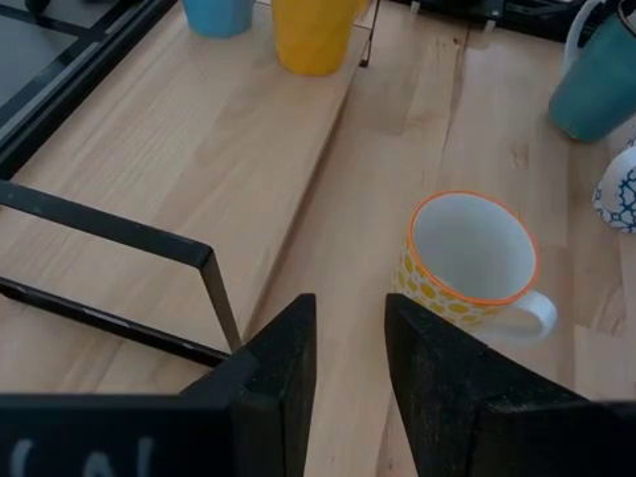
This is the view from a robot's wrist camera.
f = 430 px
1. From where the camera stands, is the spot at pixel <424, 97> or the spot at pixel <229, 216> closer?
spot at pixel <229, 216>
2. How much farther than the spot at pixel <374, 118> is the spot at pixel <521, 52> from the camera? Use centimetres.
9.9
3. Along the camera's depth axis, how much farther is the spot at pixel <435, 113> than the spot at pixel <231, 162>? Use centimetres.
12.7
